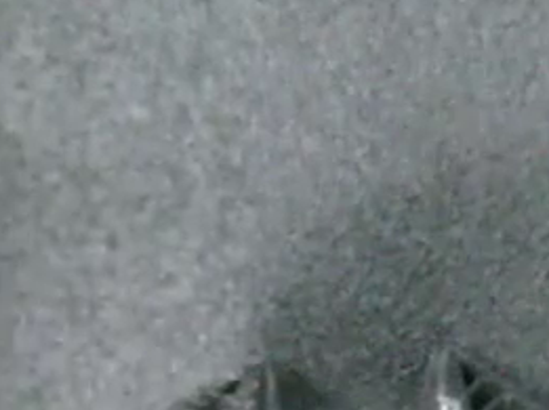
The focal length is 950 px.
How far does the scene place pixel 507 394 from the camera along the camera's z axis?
0.345 feet

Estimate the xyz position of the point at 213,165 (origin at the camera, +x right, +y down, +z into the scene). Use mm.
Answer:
(-7, -5, 113)

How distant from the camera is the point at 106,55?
4.37 inches

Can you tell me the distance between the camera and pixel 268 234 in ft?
0.37

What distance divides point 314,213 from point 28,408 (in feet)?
0.15

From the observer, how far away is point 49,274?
0.391 ft

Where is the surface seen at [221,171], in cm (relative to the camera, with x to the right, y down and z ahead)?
(-0.6, -0.4, 11.3)

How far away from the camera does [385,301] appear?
4.49 inches

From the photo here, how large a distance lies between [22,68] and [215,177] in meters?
0.03

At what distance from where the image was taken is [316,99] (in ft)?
0.36

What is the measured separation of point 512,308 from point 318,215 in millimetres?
26

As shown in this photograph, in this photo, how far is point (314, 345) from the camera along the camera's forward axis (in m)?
0.12

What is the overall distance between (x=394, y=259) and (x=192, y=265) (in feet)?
0.08

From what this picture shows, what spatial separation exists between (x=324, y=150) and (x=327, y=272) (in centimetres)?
1.5

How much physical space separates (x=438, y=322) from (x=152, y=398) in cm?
3.8

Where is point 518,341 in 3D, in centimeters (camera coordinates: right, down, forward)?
(2.9, 1.6, 11.3)

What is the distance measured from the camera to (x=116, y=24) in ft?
0.36

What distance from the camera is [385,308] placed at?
4.50 inches
